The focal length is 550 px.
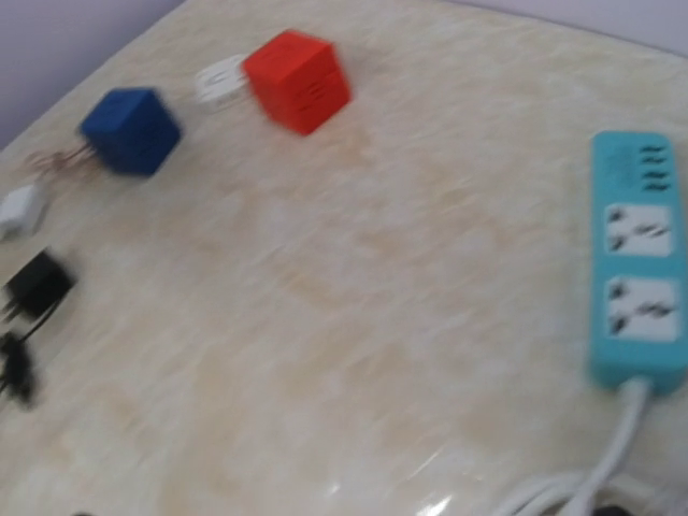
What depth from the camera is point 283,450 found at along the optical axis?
0.288 m

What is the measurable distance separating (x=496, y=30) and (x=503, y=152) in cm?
15.9

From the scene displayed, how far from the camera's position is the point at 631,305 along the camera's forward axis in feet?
0.808

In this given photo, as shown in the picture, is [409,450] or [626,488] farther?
[409,450]

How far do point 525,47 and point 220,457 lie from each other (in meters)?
0.392

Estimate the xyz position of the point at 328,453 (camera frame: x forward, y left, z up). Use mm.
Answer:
(281, 5, -103)

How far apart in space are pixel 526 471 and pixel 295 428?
0.408 feet

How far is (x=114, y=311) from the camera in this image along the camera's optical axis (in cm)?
38.9

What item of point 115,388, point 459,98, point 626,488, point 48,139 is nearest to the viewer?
point 626,488

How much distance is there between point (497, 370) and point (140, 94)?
37.0 centimetres

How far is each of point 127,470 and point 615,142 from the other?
0.356 m

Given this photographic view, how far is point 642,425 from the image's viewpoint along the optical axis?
241 millimetres

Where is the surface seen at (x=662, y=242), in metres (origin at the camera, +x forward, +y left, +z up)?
(0.260, -0.168, 0.008)

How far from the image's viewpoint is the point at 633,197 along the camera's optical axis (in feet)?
0.926

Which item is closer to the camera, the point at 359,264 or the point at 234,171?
the point at 359,264

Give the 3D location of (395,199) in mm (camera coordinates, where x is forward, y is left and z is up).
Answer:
(373, -39, 40)

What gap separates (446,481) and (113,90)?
432 millimetres

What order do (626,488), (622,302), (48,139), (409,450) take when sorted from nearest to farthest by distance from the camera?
(626,488) → (622,302) → (409,450) → (48,139)

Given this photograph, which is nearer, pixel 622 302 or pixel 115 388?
pixel 622 302

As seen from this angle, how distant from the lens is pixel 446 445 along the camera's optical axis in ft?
0.870

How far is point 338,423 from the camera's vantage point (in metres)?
0.289

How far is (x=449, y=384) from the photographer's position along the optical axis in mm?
284

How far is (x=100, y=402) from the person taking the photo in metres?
0.342
